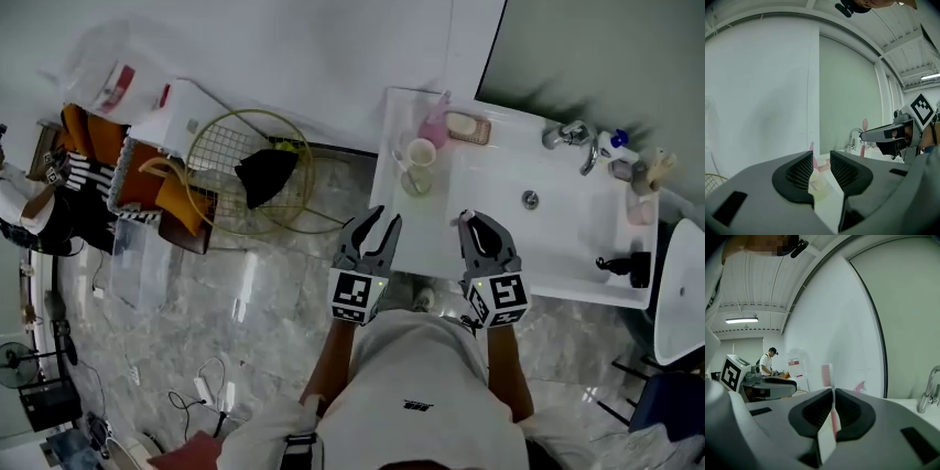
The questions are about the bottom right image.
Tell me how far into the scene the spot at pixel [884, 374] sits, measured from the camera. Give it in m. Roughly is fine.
0.36
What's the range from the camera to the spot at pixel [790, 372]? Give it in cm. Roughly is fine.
113
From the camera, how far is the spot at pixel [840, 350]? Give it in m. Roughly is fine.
0.55
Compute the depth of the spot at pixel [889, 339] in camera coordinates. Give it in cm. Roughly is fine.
34
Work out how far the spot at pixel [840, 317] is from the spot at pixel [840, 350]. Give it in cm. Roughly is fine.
28
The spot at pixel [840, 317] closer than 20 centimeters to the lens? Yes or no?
No.
